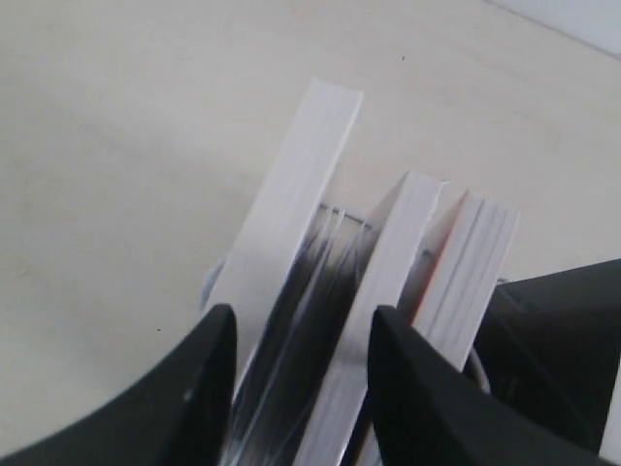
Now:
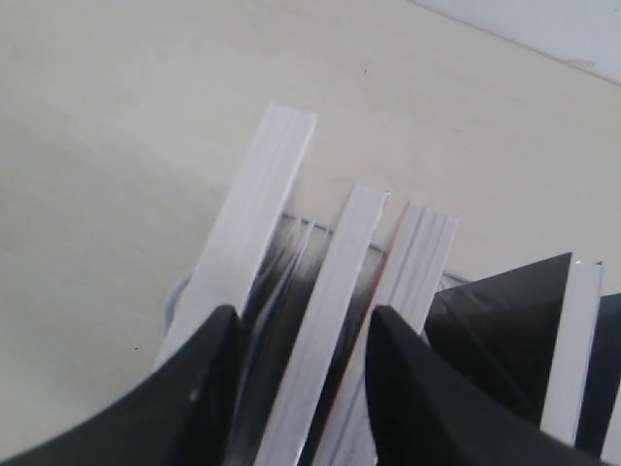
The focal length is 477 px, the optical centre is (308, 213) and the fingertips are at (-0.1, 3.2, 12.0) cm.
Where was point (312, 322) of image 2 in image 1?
[358, 316]
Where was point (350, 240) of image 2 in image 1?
[402, 231]
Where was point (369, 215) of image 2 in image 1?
[423, 205]
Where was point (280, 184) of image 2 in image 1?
[322, 168]
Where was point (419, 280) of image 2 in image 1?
[476, 277]
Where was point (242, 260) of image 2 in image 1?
[278, 250]
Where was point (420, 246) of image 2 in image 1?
[478, 241]
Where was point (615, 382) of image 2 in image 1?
out of view
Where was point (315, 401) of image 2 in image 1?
[359, 403]
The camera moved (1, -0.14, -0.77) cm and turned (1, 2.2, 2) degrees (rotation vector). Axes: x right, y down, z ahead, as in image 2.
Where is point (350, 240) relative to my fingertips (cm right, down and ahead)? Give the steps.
In image 1: (402, 231)
Lens distortion: small
Corrected for the turn = (402, 231) rotated by (-1, -2.2, -2) degrees = (384, 236)
Parallax in x = 384 - 350 = 34 px
Pixels from centre = 384 - 308 = 76 px
Depth = (focal length * move right - pixels from centre * move ahead) / parallax = (477 * 1 - 76 * (-0.77)) / 34 = (477 - (-58.52)) / 34 = 535.52 / 34 = 15.8 cm
Right of the camera = (x - centre x) * depth / focal length = (350 - 308) * 15.8 / 477 = 1.4 cm
Down from the camera = (y - centre y) * depth / focal length = (240 - 213) * 15.8 / 477 = 0.9 cm
From the fingertips = (right, down, depth) - fingertips = (1.4, 0.9, 15.8) - (-0.1, 3.2, 12.0) = (1.5, -2.3, 3.8) cm
Between the fingers? no
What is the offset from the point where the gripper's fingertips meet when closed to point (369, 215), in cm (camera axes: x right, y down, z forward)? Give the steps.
In image 1: (423, 205)
Lens distortion: small
Corrected for the turn = (423, 205) rotated by (-1, -2.2, -2) degrees = (404, 210)
Parallax in x = 404 - 369 = 35 px
Pixels from centre = 404 - 308 = 96 px
Depth = (focal length * move right - pixels from centre * move ahead) / parallax = (477 * 1 - 96 * (-0.77)) / 35 = (477 - (-73.92)) / 35 = 550.92 / 35 = 15.7 cm
Right of the camera = (x - centre x) * depth / focal length = (369 - 308) * 15.7 / 477 = 2.0 cm
Down from the camera = (y - centre y) * depth / focal length = (215 - 213) * 15.7 / 477 = 0.1 cm
From the fingertips = (right, down, depth) - fingertips = (2.0, 0.1, 15.7) - (-0.1, 3.2, 12.0) = (2.1, -3.1, 3.7) cm
Between the fingers? no
